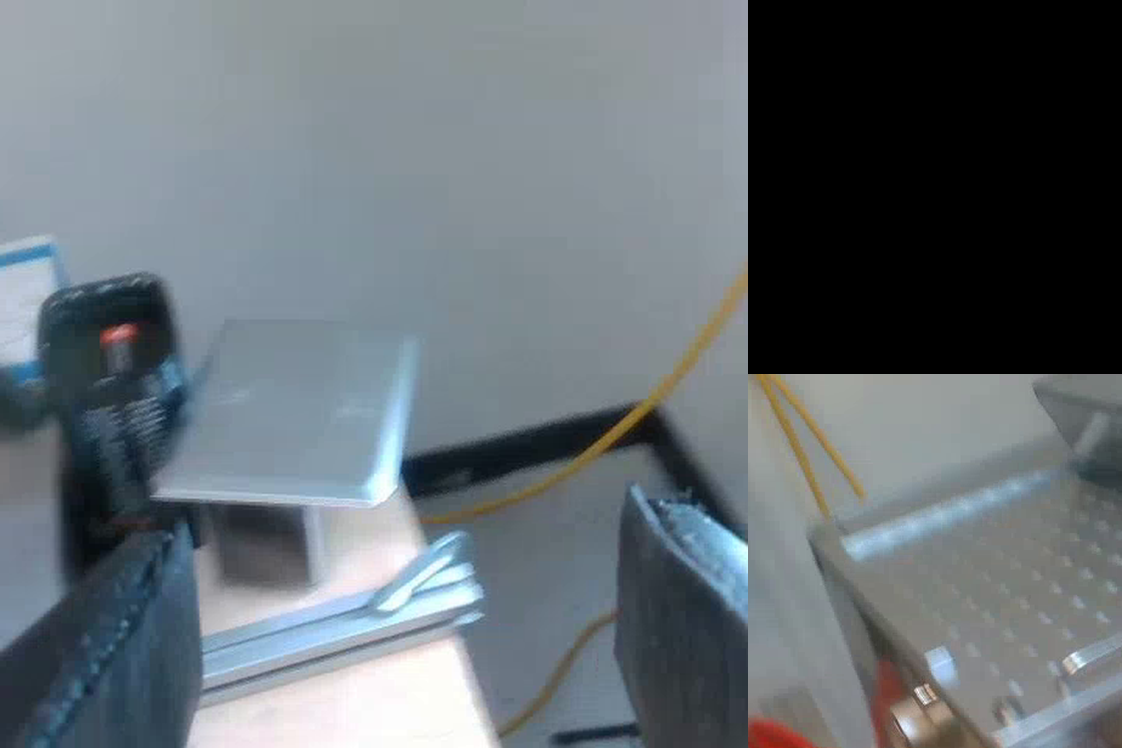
As seen in the photo, which lies farther from the camera: the espresso machine at (1058, 616) or point (785, 438)?
a) point (785, 438)
b) the espresso machine at (1058, 616)
-> a
Distance of point (975, 726) from the lens?
a) 10.4 inches
b) 5.8 inches
-> a
Need depth of point (785, 697) from the camera.
a) 57.5 inches
b) 30.4 inches
-> b
distance camera point (789, 509)
a) 162.0 inches
b) 318.0 inches
c) 82.5 inches
d) 42.0 inches
-> d
From where the camera sits, does point (1004, 392) lie nearer than point (1107, 598)?
a) Yes
b) No
-> b
please estimate depth for point (808, 474)
a) 41.0 inches
b) 69.0 inches
-> a
